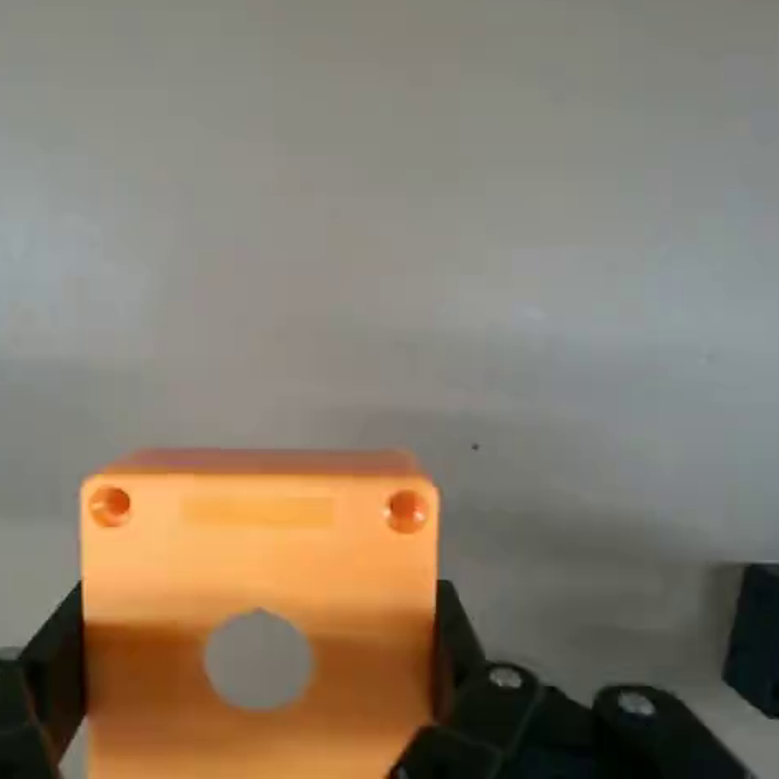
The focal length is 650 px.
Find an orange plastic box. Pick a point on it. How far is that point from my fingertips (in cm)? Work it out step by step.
Where the fingertips would meet: at (268, 599), depth ~ 15.6 cm
Orange plastic box: at (198, 537), depth ~ 12.4 cm
Forward = object depth - fingertip depth = 12.4 - 15.6 = -3.2 cm
Right of the fingertips ~ -1.2 cm
Down from the fingertips ~ -2.2 cm
Distance = sqrt(forward**2 + right**2 + down**2) = sqrt((-3.2)**2 + (-1.2)**2 + (-2.2)**2) = 4.1 cm
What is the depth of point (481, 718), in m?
0.090
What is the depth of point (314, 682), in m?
0.126
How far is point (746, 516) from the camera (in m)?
0.372
